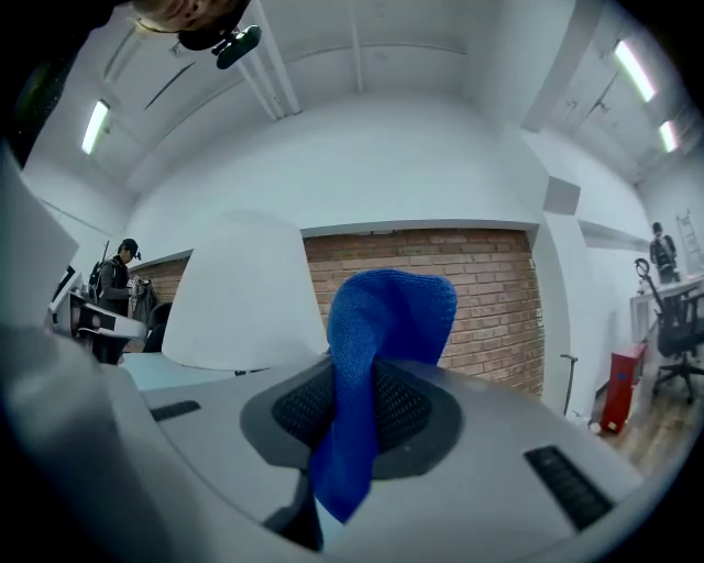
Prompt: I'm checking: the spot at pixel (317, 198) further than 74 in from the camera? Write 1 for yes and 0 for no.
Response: 0

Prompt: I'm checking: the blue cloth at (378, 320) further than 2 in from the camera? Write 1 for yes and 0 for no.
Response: 1

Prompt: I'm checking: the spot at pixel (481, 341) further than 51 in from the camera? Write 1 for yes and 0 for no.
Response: 0

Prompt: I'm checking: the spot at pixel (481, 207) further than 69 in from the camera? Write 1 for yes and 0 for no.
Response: 0

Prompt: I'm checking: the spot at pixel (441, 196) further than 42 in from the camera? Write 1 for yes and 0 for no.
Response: 0

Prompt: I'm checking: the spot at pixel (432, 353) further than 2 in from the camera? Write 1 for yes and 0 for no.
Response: 1

